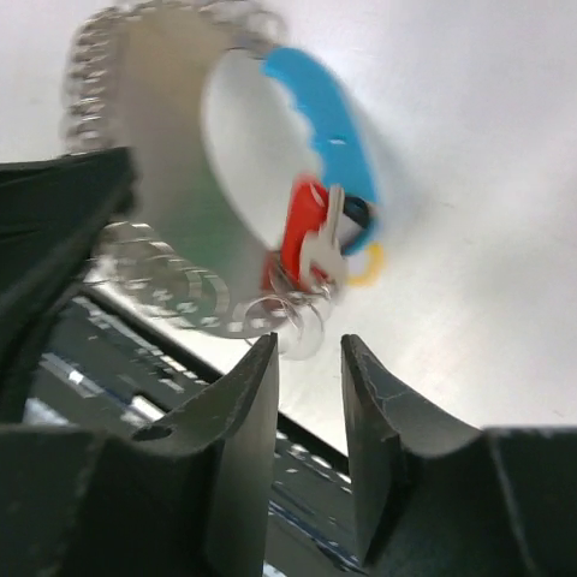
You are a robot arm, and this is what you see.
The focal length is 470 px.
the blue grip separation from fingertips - 132 mm
